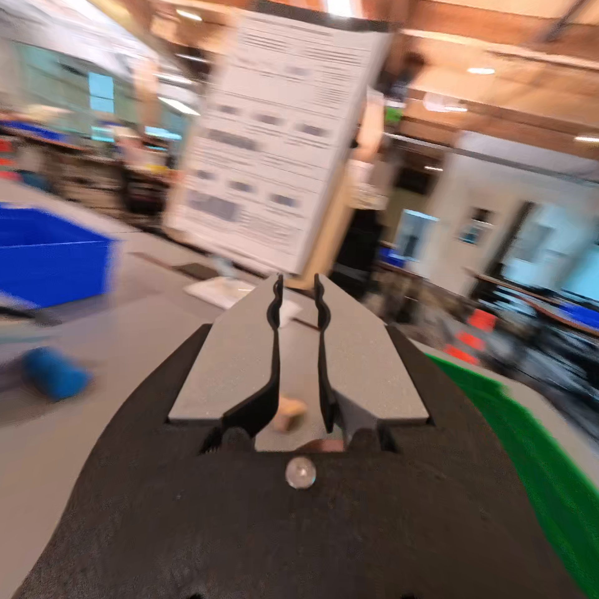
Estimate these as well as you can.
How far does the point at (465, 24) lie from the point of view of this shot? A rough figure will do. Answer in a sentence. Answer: The distance between the lens and the point at (465, 24) is 113 in.
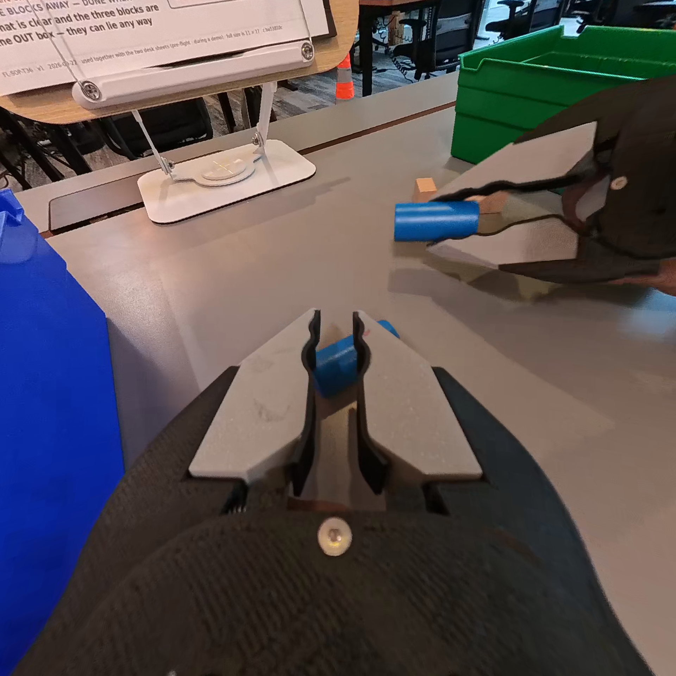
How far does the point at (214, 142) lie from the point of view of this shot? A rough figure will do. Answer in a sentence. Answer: The distance between the lens and the point at (214, 142) is 20 in.
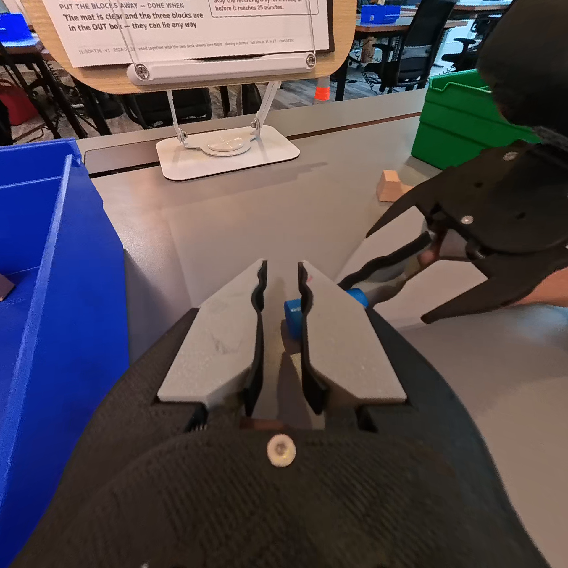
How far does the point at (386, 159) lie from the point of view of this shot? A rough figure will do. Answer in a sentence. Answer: The distance between the lens and the point at (386, 159) is 16 in.
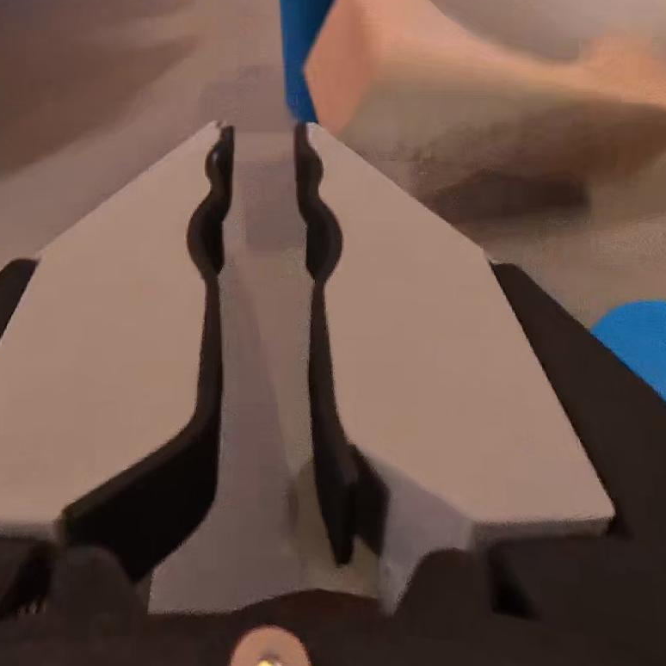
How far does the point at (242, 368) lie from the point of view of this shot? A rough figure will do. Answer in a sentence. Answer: The distance between the lens and the point at (242, 368) is 7 in.
